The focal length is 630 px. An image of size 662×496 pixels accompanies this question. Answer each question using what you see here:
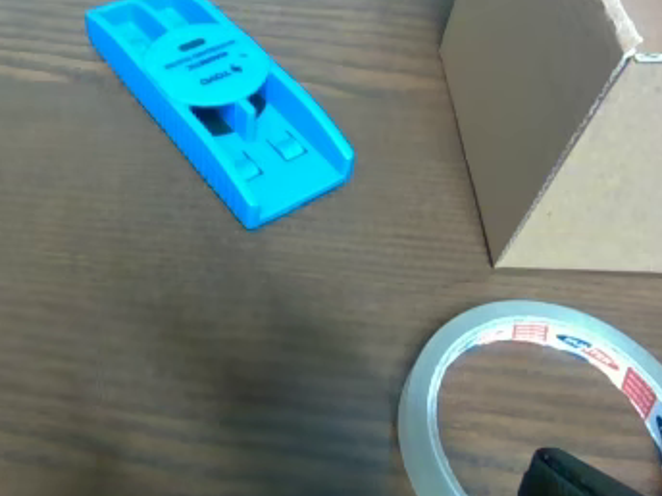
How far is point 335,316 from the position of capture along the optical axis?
229mm

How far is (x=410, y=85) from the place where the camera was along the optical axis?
31.0 cm

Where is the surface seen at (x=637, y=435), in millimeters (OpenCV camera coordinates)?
(98, 61, 221)

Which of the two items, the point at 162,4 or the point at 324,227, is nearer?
the point at 324,227

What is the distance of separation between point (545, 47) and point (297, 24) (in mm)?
153

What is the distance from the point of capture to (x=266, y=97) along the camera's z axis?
0.269 m

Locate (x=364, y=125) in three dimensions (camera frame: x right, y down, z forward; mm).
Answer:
(14, -55, 290)

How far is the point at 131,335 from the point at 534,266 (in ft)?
0.501

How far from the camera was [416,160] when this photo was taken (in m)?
0.281

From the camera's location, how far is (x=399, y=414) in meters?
0.207

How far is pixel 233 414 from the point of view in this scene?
0.661 ft

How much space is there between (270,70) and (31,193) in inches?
4.43

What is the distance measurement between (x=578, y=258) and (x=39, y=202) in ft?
0.689

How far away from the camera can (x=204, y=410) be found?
20.0 cm

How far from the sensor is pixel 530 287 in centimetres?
25.0

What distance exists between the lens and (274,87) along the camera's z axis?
0.870ft

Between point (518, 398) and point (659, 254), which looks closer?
point (518, 398)

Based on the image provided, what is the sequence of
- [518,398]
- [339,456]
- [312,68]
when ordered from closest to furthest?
1. [339,456]
2. [518,398]
3. [312,68]

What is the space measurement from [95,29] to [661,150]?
0.231 metres

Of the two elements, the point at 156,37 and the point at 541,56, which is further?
the point at 156,37

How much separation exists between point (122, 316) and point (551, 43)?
16.8 centimetres

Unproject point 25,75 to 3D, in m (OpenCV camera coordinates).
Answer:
(-0.146, -0.083, 0.281)

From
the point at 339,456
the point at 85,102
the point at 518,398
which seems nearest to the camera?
the point at 339,456
